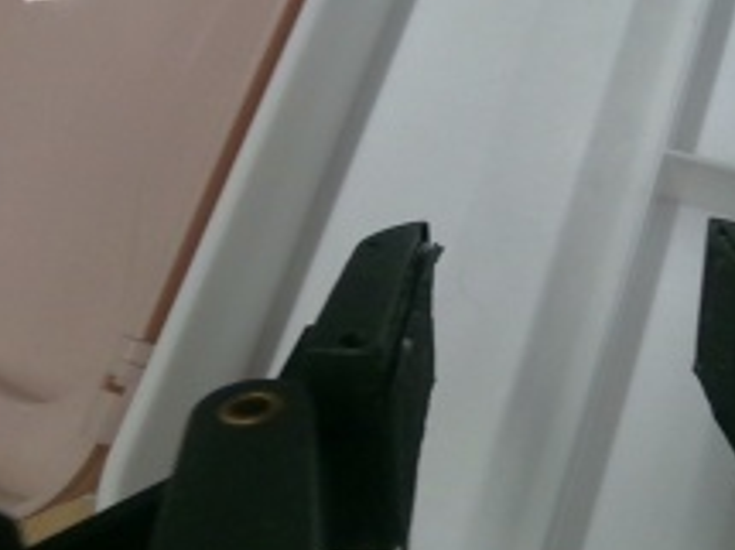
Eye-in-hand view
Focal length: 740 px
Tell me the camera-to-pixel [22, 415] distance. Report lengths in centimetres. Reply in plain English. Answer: I'd estimate 30.6 centimetres.
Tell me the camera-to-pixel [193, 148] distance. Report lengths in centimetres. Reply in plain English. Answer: I'd estimate 31.2 centimetres.
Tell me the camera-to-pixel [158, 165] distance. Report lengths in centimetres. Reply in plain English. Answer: I'd estimate 31.5 centimetres.
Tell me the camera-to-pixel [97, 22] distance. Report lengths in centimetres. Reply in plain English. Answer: I'd estimate 34.1 centimetres.
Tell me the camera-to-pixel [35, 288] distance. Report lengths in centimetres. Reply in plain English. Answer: I'd estimate 31.8 centimetres.
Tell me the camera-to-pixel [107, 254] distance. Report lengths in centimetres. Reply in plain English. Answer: I'd estimate 31.2 centimetres.
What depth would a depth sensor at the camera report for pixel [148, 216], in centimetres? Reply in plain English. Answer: 31.1 centimetres or so.
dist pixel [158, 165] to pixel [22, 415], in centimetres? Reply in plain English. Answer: My estimate is 10.7 centimetres.
